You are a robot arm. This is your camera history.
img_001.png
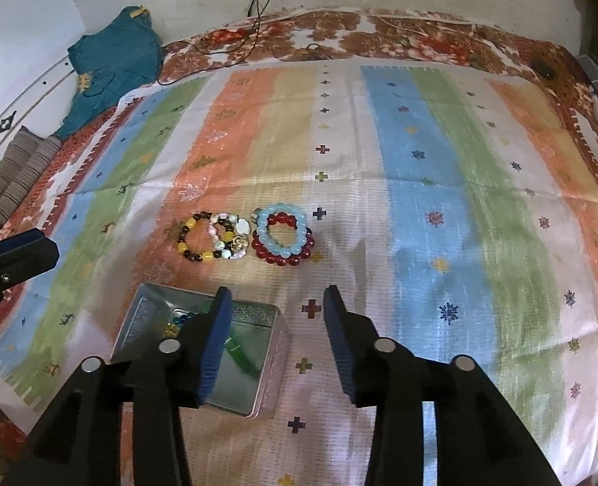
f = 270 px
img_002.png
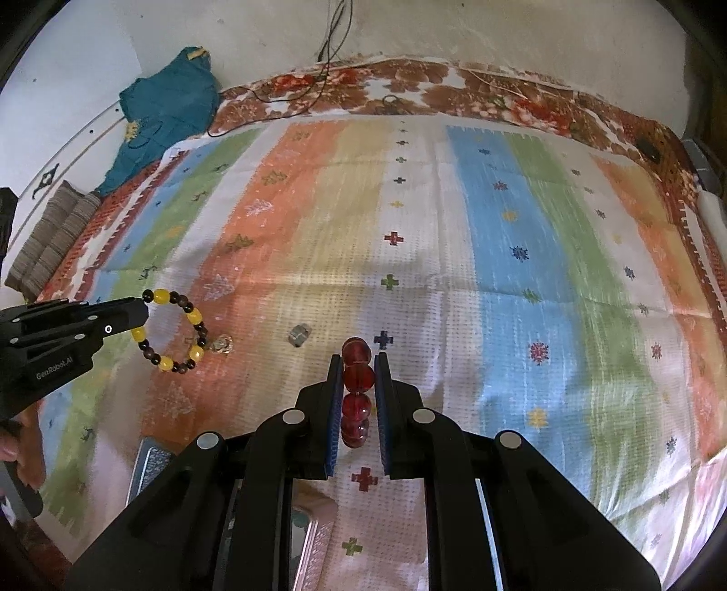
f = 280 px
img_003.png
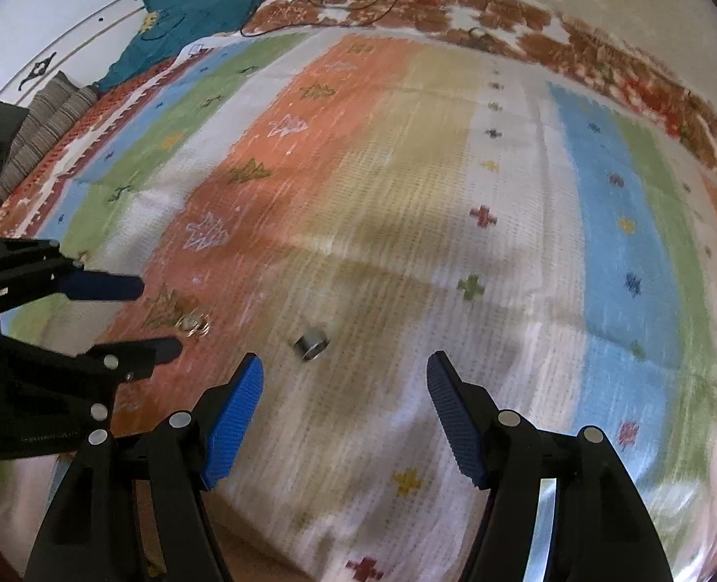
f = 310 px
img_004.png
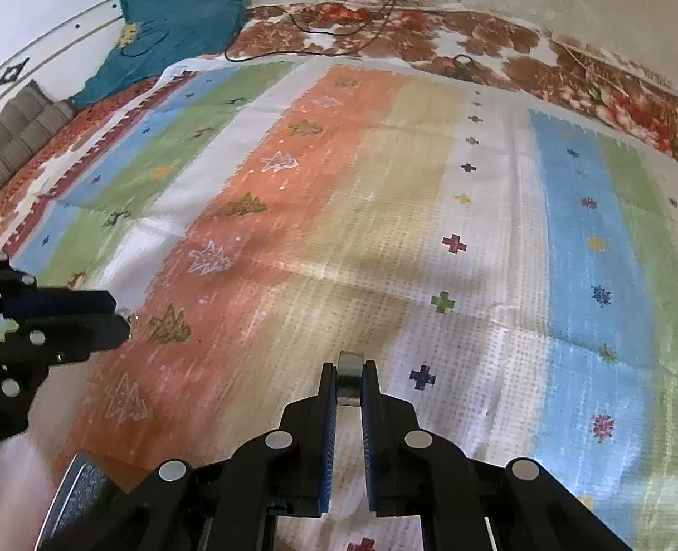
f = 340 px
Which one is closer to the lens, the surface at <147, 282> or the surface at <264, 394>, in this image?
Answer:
the surface at <264, 394>
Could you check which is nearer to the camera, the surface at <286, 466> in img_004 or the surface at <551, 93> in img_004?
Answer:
the surface at <286, 466> in img_004
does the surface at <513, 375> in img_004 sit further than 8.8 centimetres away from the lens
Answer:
yep
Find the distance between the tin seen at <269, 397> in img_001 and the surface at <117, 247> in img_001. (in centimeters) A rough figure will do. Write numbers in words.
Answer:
thirty-one centimetres
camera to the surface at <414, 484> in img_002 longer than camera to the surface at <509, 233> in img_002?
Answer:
nope
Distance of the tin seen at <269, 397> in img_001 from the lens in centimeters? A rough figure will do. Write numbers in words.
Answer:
nineteen centimetres
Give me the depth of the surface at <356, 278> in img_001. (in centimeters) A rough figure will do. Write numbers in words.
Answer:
twenty-eight centimetres
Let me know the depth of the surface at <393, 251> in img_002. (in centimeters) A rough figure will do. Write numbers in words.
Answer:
twenty-nine centimetres
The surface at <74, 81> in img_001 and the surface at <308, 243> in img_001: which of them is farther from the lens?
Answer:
the surface at <74, 81> in img_001
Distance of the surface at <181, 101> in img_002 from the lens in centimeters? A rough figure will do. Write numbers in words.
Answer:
fifty-eight centimetres
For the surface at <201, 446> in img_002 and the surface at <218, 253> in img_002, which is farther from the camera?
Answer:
the surface at <218, 253> in img_002
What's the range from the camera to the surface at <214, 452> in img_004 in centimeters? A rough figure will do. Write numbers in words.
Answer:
nineteen centimetres
